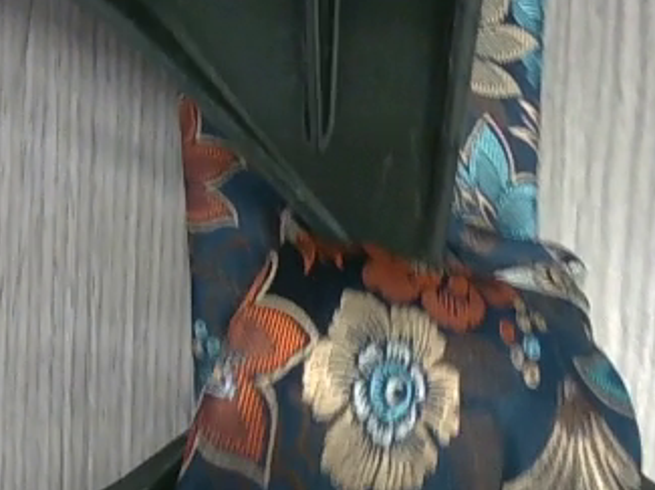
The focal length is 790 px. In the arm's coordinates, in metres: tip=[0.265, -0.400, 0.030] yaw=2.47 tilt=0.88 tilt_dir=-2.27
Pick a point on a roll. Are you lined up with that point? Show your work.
Roll: pixel (398, 442)
Going straight down, the gripper lands at: (391, 442)
Error right in the image ≈ -0.001 m
Error up in the image ≈ 0.006 m
Image right, in the arm's axes = (cos(yaw), sin(yaw)) = (cos(2.47), sin(2.47)) = (-0.783, 0.622)
Image up, in the arm's axes = (-sin(yaw), cos(yaw)) = (-0.622, -0.783)
Move = error right × image right + error up × image up = -0.001 × (-0.783, 0.622) + 0.006 × (-0.622, -0.783) = (-0.003, -0.005) m
Target = tip + move = (0.265, -0.400) + (-0.003, -0.005) = (0.262, -0.405) m
Length of the move = √((-0.003)² + (-0.005)²) = 0.006 m
Lined up (within 0.02 m)? 0.006 < 0.02, so yes
